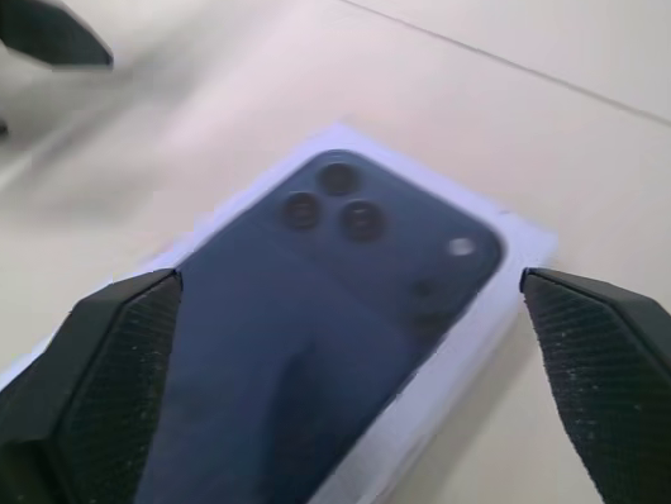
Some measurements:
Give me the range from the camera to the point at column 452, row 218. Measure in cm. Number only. 16.8
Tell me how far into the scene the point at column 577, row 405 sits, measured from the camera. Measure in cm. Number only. 8.4
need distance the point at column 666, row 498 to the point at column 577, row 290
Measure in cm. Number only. 3.2
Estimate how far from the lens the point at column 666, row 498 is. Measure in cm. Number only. 6.5
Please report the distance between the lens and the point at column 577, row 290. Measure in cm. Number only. 8.6
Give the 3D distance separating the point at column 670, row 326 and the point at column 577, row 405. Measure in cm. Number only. 2.0
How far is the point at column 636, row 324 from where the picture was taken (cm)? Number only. 7.3
